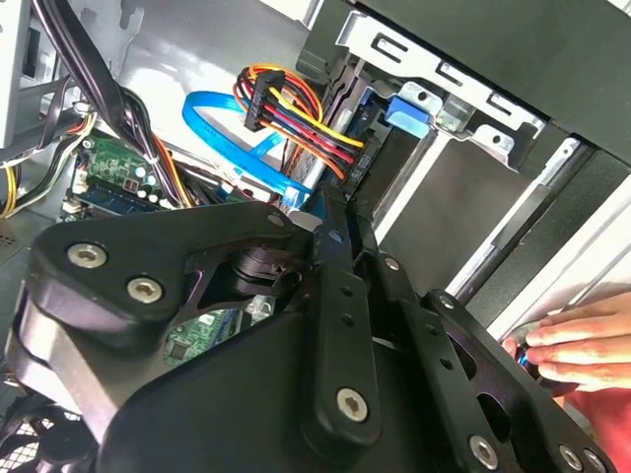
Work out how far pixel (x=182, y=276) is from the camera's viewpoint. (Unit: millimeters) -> Maybe 77 millimeters.
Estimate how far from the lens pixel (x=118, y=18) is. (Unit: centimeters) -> Looks like 21.9 centimeters.
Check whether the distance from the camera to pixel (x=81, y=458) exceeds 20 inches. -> nope
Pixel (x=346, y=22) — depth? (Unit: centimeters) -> 12.6 centimeters, roughly.
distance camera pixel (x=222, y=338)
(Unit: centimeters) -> It's roughly 35.4 centimeters from the lens.
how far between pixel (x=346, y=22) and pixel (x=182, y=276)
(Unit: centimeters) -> 9.8 centimeters
